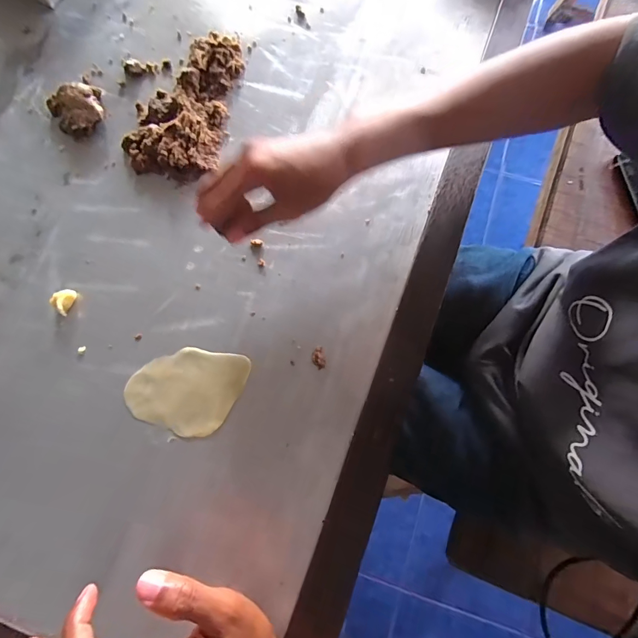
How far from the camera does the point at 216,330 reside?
33.9 cm

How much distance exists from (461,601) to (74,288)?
3.578 ft

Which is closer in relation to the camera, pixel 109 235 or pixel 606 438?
pixel 606 438

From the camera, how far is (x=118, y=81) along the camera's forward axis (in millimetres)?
392

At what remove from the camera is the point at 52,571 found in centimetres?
29.9

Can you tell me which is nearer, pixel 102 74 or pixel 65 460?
pixel 65 460

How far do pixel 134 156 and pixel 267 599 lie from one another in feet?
1.346

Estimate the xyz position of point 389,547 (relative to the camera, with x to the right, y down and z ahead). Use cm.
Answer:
(17.8, 57.6, 94.5)

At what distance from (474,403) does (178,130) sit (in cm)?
40.7

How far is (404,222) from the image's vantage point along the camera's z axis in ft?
1.173

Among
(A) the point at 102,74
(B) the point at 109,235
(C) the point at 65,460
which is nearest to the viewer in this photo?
(C) the point at 65,460

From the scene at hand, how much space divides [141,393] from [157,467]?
2.49 inches

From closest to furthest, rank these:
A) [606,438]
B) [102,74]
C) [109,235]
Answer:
1. [606,438]
2. [109,235]
3. [102,74]

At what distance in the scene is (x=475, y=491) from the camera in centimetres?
38.6

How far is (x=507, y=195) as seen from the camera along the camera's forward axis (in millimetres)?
1126

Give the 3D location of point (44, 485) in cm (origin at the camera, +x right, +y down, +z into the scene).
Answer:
(-23.0, 14.0, 31.4)

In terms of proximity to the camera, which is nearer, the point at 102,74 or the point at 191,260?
the point at 191,260

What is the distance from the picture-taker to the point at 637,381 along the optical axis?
0.245 meters

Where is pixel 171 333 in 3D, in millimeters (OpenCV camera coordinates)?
(-134, 13, 339)

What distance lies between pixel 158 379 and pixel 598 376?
357mm

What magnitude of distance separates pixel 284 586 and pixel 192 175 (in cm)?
37.2

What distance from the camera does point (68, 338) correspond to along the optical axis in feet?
1.107

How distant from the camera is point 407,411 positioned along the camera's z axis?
1.311 ft
